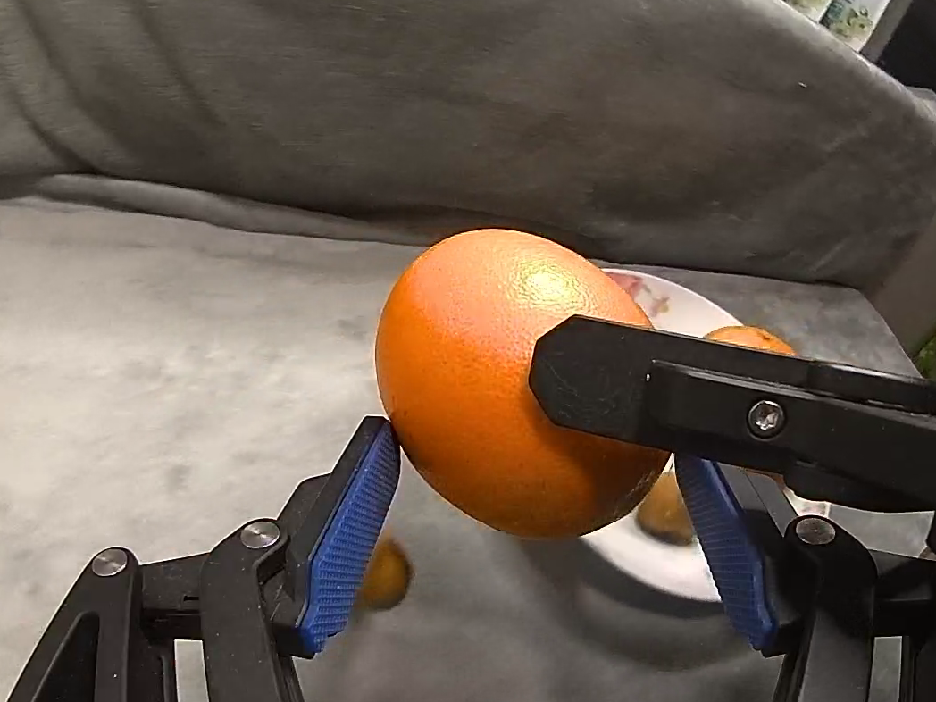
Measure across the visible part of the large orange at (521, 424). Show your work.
Actual size ~ 6.7 cm
Edge pixels: (497, 229), (536, 537)
Size in pixels = sqrt((536 - 497)**2 + (537 - 229)**2) = 310 px
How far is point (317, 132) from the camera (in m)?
0.235
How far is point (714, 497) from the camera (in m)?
0.091
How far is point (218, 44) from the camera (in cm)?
19.0
